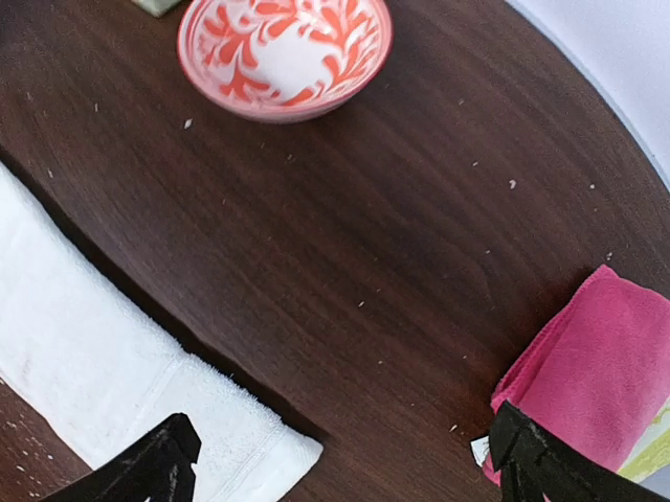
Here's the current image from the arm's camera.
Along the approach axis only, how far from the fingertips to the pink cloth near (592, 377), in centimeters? 5.5 cm
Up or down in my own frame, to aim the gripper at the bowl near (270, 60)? up
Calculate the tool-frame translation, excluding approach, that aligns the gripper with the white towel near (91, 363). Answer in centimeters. 16.8 cm left / 5.9 cm down
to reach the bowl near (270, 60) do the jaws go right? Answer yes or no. no
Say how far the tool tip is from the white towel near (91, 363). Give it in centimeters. 19.5 cm
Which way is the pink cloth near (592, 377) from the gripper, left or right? right
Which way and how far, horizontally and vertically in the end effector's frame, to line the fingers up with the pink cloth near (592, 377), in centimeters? 14.4 cm right / 4.5 cm down
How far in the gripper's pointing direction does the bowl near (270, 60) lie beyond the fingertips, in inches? 7.0 in
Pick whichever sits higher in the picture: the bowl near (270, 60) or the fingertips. the bowl near (270, 60)
